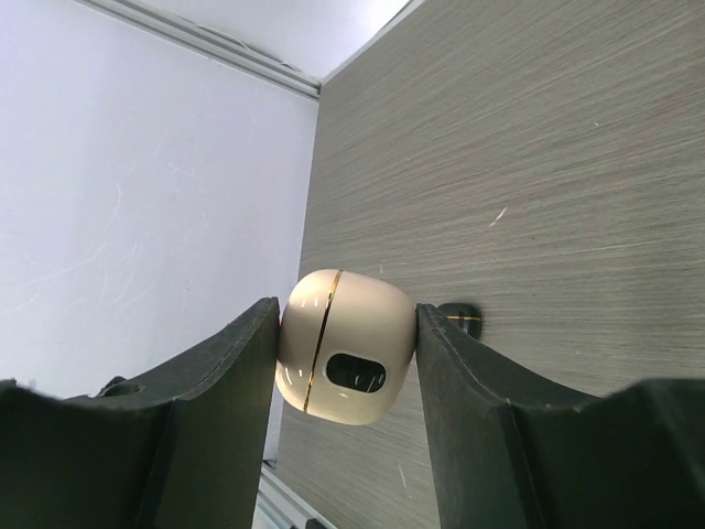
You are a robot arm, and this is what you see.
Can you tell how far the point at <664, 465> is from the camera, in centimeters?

It's 3.7 cm away.

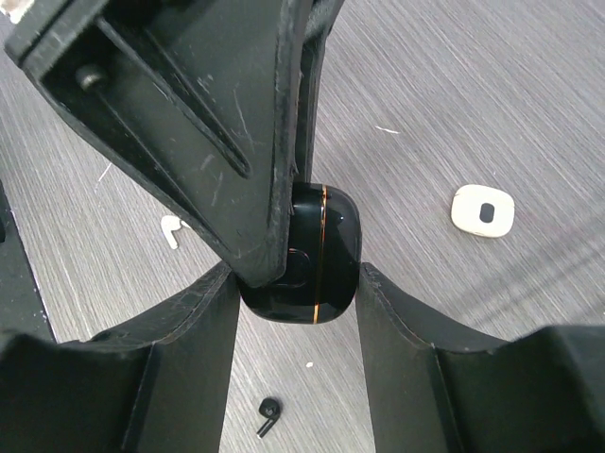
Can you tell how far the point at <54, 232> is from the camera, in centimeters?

It's 36.1 cm away.

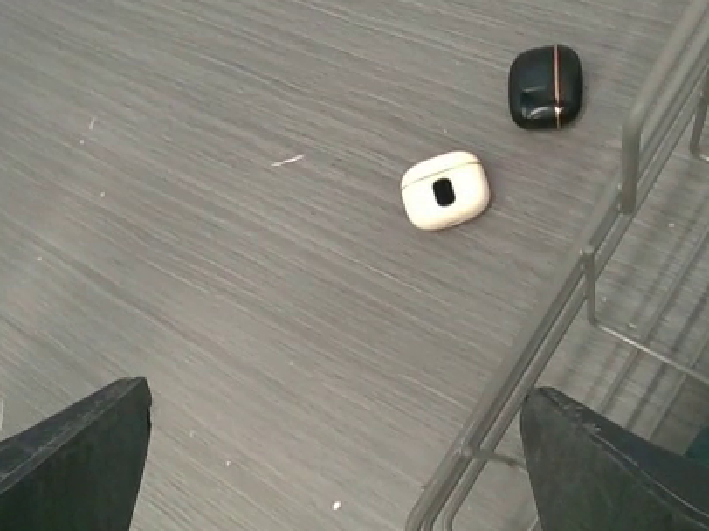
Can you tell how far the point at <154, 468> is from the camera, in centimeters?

It's 45.7 cm away.

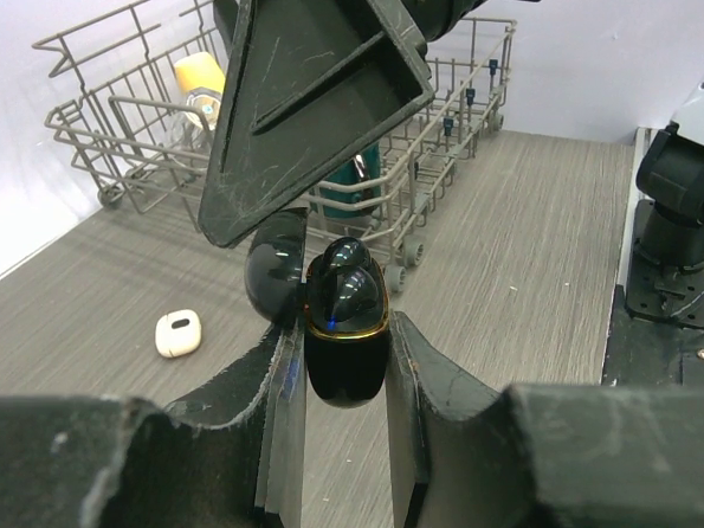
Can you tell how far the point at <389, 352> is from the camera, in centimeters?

It's 11.7 cm away.

